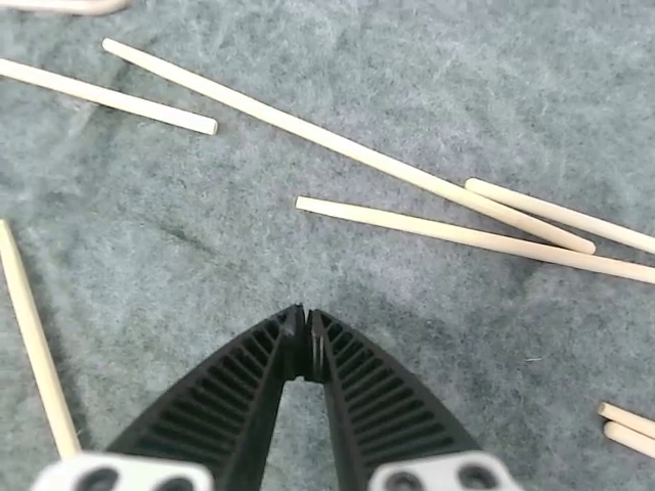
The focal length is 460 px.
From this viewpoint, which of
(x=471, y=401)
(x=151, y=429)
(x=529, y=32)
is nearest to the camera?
(x=151, y=429)

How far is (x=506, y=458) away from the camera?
0.148m

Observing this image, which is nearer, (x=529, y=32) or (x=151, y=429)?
(x=151, y=429)

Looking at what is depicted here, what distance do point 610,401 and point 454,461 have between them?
10.8 centimetres

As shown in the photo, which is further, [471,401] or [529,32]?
[529,32]

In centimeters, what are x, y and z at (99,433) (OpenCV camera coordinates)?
(-6.9, 5.9, 14.4)

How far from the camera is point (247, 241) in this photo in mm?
163

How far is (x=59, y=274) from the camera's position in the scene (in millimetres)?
156

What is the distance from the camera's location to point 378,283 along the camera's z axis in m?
0.161

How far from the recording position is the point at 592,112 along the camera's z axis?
0.184 meters

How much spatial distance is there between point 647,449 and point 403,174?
12.1cm

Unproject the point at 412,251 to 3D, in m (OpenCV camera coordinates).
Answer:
(0.032, 0.004, 0.165)

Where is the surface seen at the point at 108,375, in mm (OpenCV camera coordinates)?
(-68, 43, 149)

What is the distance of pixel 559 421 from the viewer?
15.2cm

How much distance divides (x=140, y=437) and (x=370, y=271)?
9.7 centimetres

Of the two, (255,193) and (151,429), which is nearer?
(151,429)

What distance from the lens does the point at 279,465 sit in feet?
0.473

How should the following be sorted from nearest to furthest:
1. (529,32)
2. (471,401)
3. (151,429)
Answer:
(151,429)
(471,401)
(529,32)

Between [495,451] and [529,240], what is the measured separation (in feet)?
0.238

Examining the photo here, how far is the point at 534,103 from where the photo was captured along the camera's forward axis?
18.4 centimetres

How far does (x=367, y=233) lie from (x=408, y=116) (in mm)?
51

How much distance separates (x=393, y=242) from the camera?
165 millimetres

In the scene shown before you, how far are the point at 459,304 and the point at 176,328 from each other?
96 millimetres
